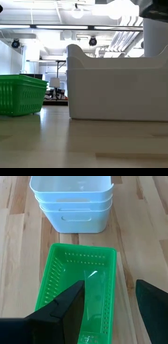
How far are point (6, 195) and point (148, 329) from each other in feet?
1.529

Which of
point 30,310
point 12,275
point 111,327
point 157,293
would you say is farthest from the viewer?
point 12,275

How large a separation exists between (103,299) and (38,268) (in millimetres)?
149

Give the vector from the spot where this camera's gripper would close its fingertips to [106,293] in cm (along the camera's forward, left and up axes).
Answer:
(16.9, -2.1, -4.2)

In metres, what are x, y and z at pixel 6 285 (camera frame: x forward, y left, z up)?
(0.320, 0.155, -0.052)

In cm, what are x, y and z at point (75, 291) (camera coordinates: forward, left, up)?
(8.6, 0.5, -1.8)

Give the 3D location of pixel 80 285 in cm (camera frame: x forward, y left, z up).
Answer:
(9.5, 0.2, -1.6)

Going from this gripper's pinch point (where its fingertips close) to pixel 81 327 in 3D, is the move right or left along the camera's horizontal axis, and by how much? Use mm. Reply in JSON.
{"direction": "left", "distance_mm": 24}

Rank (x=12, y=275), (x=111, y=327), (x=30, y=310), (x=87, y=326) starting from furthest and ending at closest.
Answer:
1. (x=12, y=275)
2. (x=30, y=310)
3. (x=87, y=326)
4. (x=111, y=327)

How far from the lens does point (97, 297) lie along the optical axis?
287mm

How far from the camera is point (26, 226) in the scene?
37.5cm

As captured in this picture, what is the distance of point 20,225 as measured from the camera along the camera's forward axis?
378 mm

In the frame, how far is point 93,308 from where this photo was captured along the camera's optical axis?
280 mm

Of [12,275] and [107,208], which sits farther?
[12,275]

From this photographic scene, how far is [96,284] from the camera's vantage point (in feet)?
0.974

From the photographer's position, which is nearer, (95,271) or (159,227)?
(95,271)

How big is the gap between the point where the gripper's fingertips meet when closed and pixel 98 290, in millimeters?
188

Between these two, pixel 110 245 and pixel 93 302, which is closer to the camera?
pixel 93 302

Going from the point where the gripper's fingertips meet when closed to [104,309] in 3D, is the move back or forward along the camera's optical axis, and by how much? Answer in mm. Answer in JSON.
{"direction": "forward", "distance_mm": 157}

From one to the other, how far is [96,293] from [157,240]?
0.182 m

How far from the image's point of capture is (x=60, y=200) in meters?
0.261

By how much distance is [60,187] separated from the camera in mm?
374

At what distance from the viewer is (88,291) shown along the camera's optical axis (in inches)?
11.53

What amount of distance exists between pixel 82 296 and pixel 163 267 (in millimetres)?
270

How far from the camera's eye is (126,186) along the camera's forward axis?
0.403 metres

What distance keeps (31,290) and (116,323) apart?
17.7 cm

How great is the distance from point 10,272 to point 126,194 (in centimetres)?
33.9
